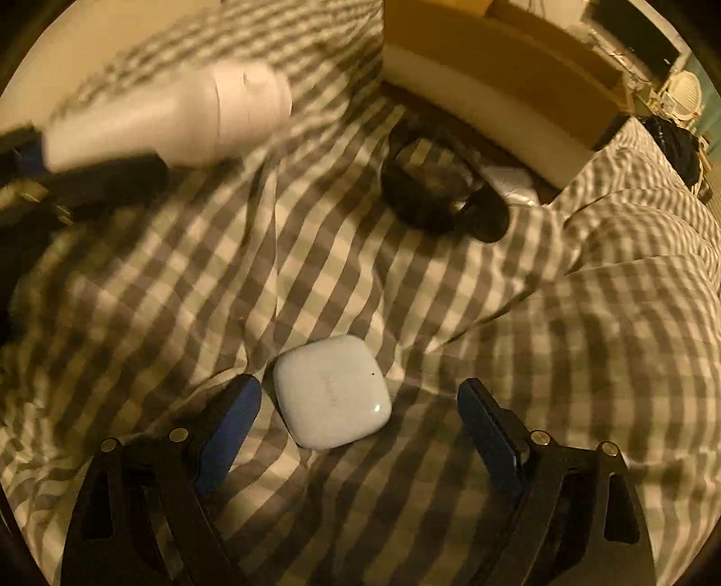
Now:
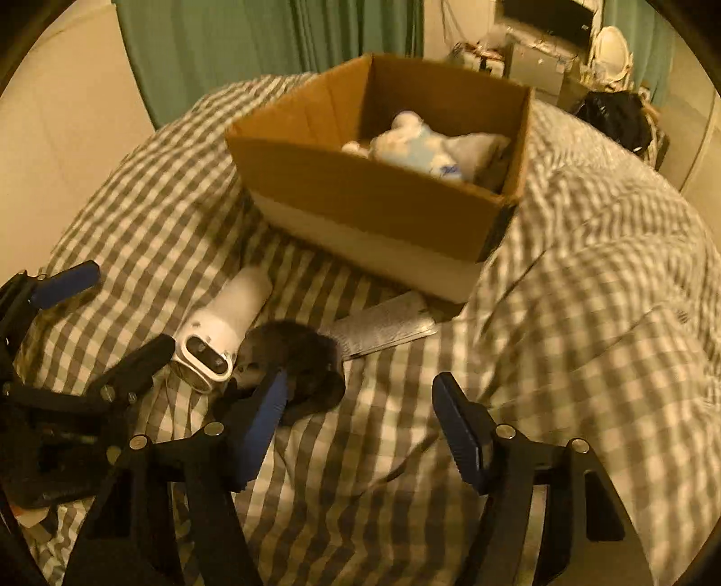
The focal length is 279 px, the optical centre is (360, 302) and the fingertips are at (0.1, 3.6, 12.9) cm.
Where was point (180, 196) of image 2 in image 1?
[304, 32]
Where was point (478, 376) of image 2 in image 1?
[568, 250]
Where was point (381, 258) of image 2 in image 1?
[502, 127]
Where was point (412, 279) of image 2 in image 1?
[527, 155]
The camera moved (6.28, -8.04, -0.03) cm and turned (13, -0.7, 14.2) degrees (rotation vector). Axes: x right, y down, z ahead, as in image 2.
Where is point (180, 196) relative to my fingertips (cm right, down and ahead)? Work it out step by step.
Same point in image 1: (304, 32)
Lens distortion: noticeable, but triangulation still works here
With the camera's turn undone = (304, 32) rotated by (-13, 0.7, -14.2) degrees = (269, 151)
Disparity in x = 269 - 180 = 89 px
Pixels from centre = 269 - 360 = -91 px
Depth = (focal length * move right - pixels from centre * move ahead) / disparity = (279 * 6.28 - (-91) * (-0.03)) / 89 = (1752.12 - 2.73) / 89 = 1749.39 / 89 = 19.7 cm
Right of the camera ~ -16.0 cm
Down from the camera ~ -9.4 cm
From the fingertips = (right, down, depth) - fingertips = (-16.0, -9.4, 19.7) - (0.1, 3.6, 12.9) = (-16.1, -13.0, 6.8) cm
Is that point where the fingertips would close? no
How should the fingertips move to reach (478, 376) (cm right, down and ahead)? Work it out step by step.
Same point in image 1: (568, 250)
Lens distortion: too large to triangulate
Depth ~ 15.4 cm
Right of the camera ~ 7.2 cm
Down from the camera ~ 4.5 cm
From the fingertips = (right, down, depth) - fingertips = (7.2, 4.5, 15.4) - (0.1, 3.6, 12.9) = (7.1, 0.9, 2.5) cm
Is that point where the fingertips would close? no
